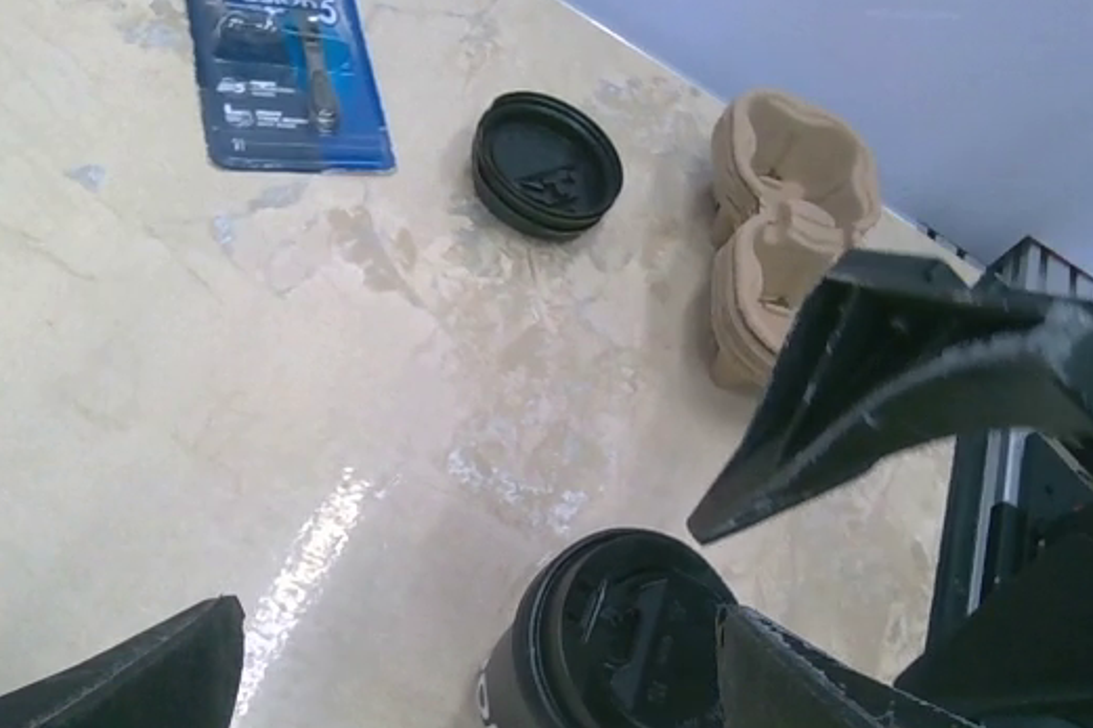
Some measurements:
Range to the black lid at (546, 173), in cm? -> ~49 cm
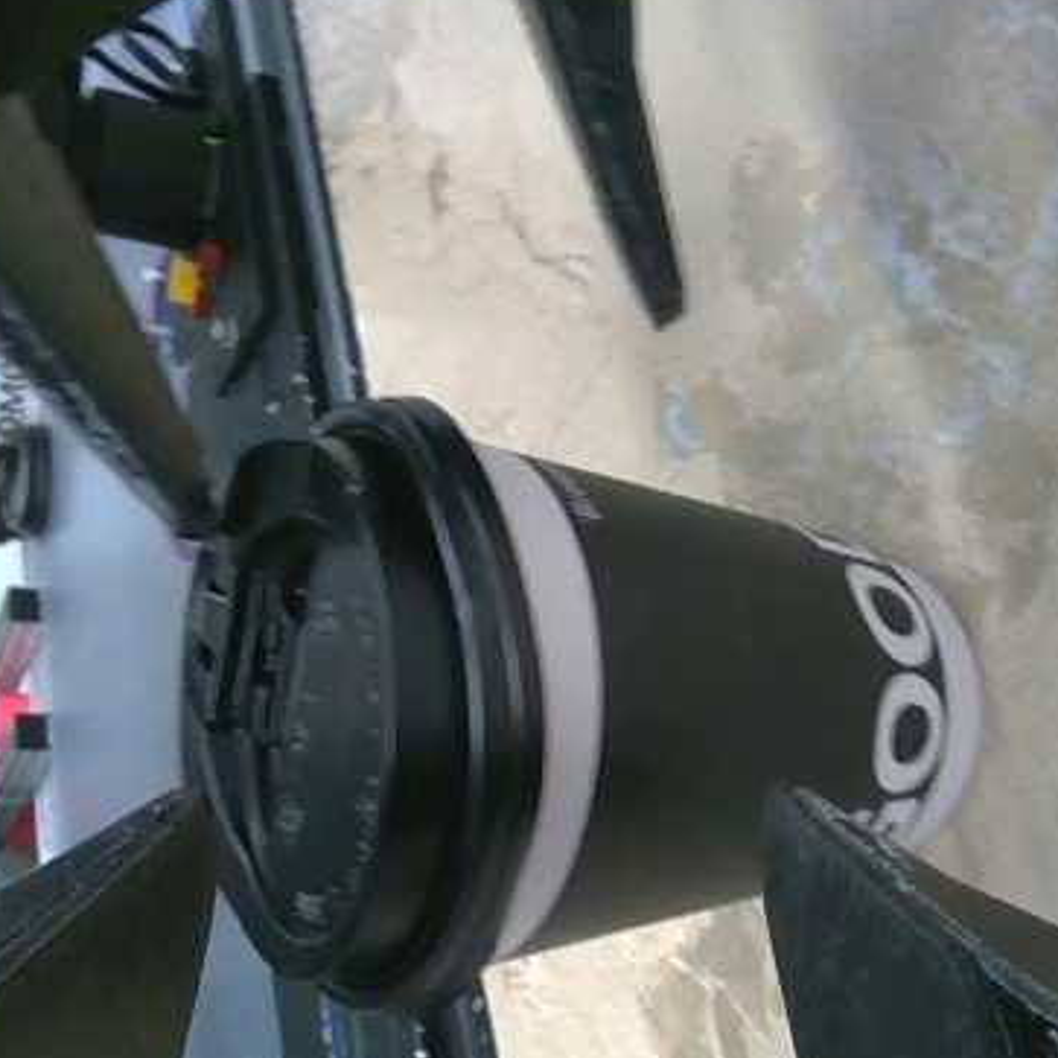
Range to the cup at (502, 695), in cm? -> ~14 cm
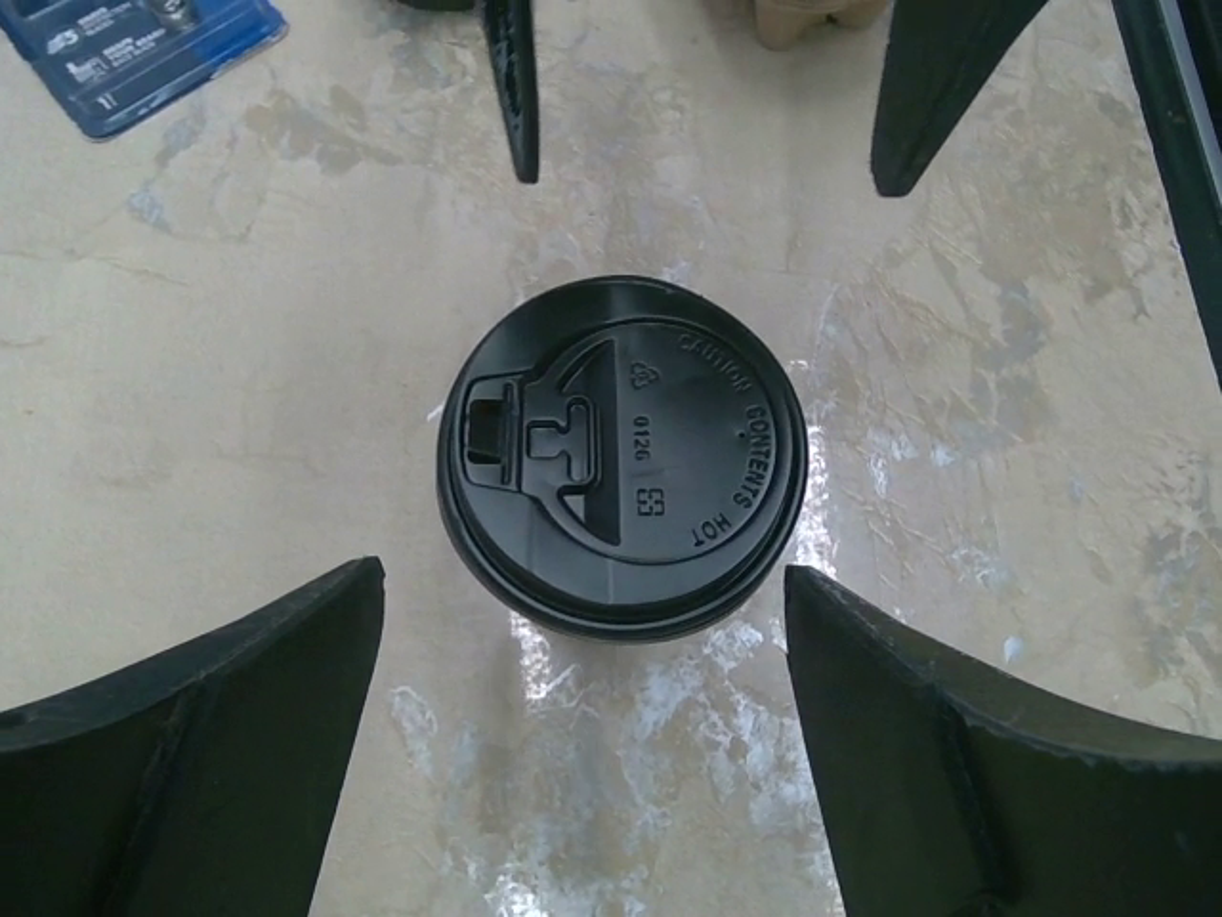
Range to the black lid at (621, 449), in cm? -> ~17 cm
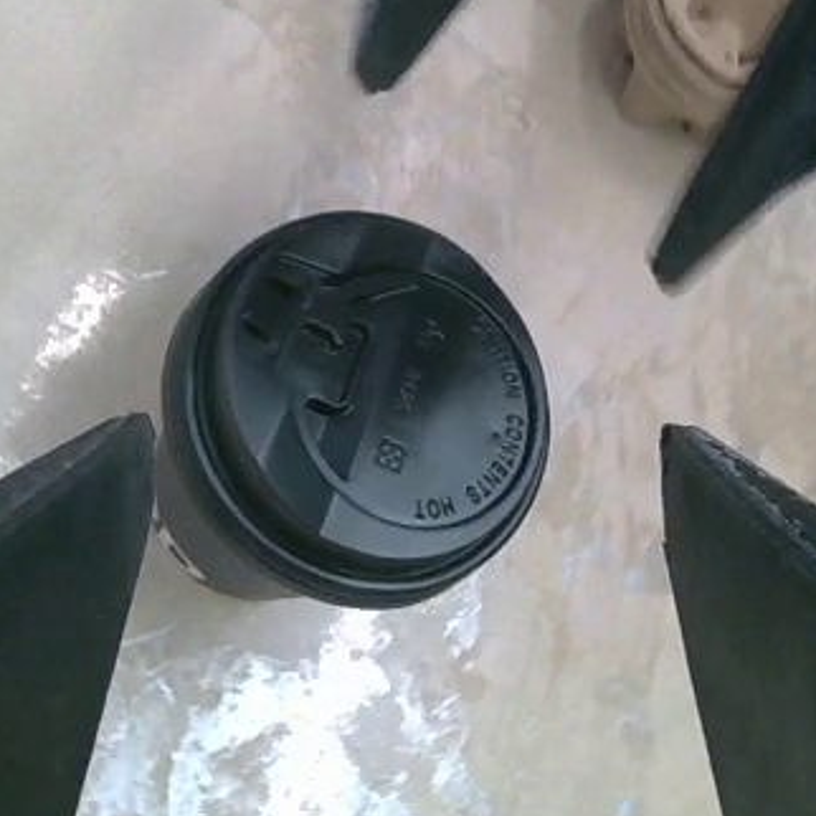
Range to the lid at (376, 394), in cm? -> ~21 cm
